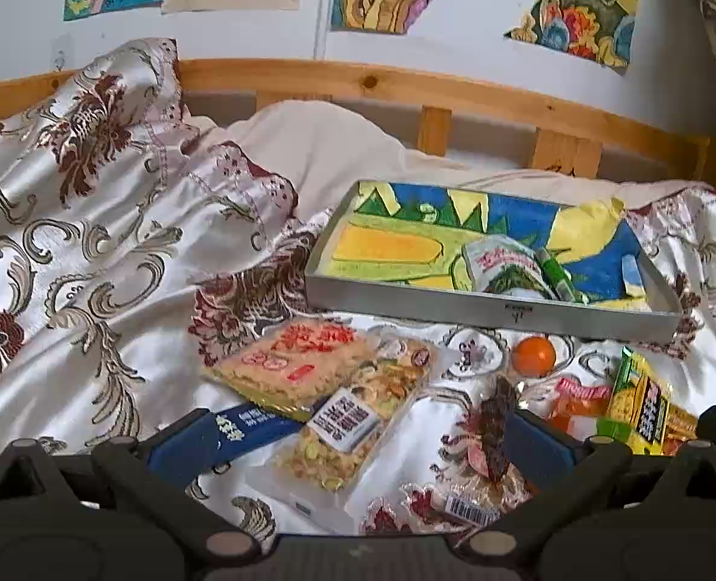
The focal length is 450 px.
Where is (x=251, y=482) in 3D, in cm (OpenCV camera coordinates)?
(-5.7, 10.1, 21.8)

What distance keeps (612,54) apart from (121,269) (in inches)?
31.81

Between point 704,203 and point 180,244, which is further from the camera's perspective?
point 704,203

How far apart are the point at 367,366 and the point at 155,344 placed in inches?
5.62

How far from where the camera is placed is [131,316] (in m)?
0.270

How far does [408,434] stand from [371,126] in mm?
492

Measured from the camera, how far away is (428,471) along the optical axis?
9.30 inches

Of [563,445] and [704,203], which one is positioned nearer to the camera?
[563,445]

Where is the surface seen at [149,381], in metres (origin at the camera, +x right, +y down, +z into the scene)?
(-0.129, 0.056, 0.254)

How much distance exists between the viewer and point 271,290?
1.271 ft

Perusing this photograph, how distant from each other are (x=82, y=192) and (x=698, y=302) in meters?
0.666

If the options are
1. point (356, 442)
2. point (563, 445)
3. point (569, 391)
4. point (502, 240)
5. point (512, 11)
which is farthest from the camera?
point (512, 11)

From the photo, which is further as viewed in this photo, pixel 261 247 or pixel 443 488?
pixel 261 247

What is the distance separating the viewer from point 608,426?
0.652 feet

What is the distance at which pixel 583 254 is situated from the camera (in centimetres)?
49.9

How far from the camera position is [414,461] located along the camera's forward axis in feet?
0.791

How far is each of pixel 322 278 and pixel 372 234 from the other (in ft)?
0.511

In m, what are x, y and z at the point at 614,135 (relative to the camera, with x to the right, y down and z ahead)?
(0.423, -0.261, 0.626)

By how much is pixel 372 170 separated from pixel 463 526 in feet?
1.601

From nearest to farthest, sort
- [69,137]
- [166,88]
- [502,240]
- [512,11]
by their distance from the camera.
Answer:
[69,137] < [502,240] < [166,88] < [512,11]

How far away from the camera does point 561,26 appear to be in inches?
24.19

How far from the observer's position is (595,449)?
0.086 metres

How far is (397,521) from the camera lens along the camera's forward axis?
212 mm
